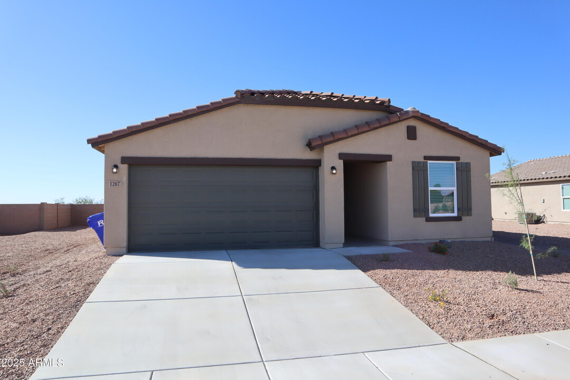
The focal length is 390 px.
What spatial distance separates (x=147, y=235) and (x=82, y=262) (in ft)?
5.26

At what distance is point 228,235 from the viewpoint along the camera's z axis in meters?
10.1

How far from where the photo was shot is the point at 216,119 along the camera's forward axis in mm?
10016

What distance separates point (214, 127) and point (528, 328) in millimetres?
7751

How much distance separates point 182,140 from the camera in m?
9.82

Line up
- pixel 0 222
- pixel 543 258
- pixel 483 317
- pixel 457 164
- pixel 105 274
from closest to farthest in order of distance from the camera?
pixel 483 317, pixel 105 274, pixel 543 258, pixel 457 164, pixel 0 222

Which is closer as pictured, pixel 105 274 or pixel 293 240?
pixel 105 274

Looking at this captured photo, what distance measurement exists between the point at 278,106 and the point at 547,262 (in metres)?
7.49

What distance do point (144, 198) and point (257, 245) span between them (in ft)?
10.1

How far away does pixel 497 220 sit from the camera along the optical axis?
2405 cm

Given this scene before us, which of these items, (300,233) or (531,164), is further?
(531,164)

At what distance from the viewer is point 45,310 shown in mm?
5570

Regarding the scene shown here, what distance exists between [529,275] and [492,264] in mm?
800

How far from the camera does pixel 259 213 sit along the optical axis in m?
10.3

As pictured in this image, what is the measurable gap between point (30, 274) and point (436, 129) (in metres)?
10.6

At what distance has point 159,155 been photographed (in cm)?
970

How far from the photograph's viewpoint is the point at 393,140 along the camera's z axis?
1073 centimetres

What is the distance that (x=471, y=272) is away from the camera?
7934 millimetres

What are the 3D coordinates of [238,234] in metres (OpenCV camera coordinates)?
(-1.21, 1.16, 10.17)

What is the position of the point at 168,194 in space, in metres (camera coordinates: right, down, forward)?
(-2.93, 0.11, 9.85)

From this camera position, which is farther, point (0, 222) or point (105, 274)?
point (0, 222)

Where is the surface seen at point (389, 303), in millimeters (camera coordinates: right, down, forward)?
(1650, 1783, 6160)

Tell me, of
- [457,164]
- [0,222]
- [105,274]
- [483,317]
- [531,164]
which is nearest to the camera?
[483,317]
